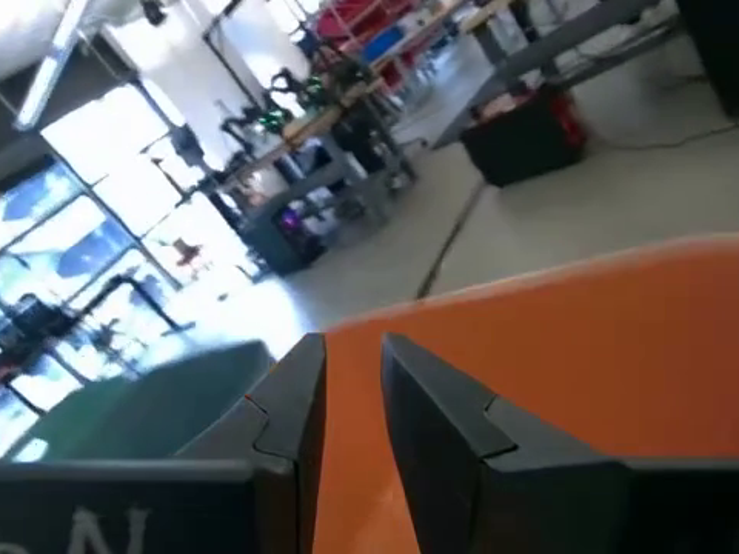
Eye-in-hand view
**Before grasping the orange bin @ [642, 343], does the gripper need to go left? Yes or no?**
no

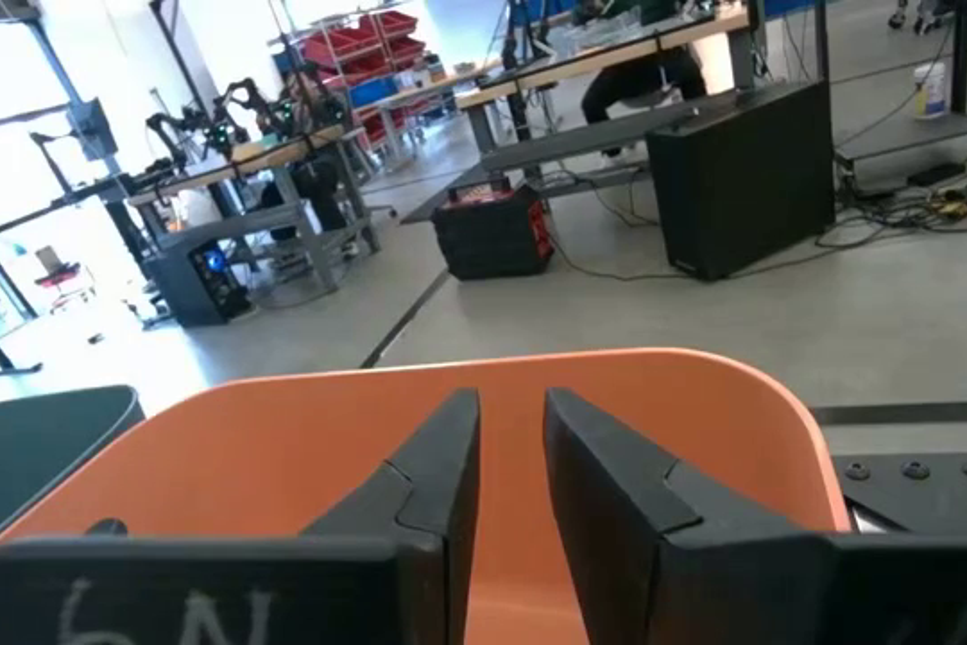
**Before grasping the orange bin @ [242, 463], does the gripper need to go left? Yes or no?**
yes

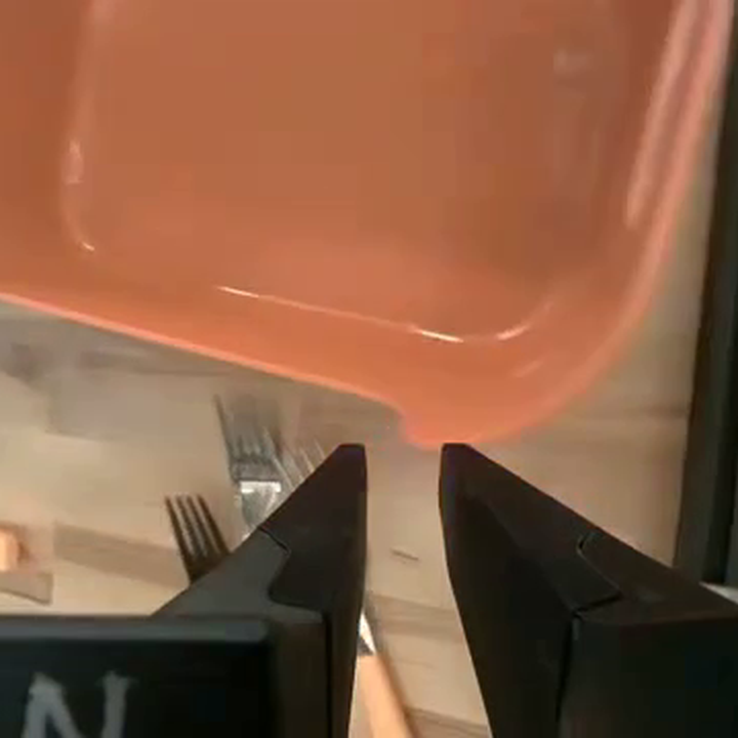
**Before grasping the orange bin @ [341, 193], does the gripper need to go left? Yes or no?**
yes

